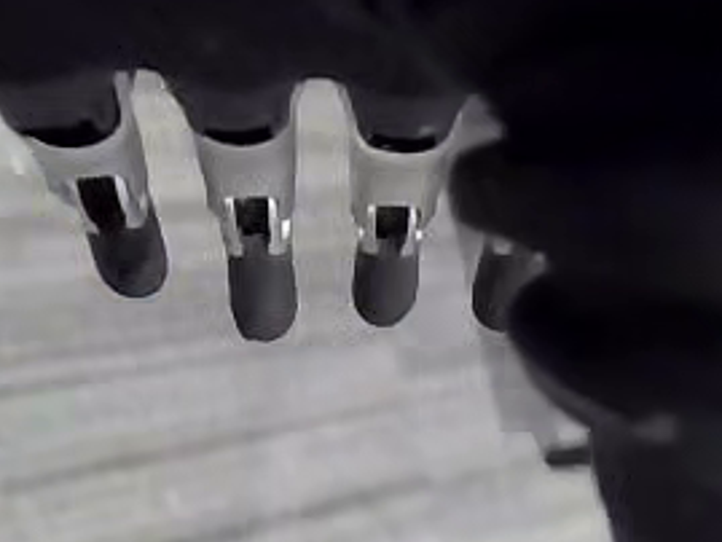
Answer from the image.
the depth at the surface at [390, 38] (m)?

0.084 m

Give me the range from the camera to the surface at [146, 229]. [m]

0.170 m

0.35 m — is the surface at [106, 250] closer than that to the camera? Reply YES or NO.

YES

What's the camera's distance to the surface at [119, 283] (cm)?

18.2 cm

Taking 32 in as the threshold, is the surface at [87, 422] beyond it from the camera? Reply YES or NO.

NO

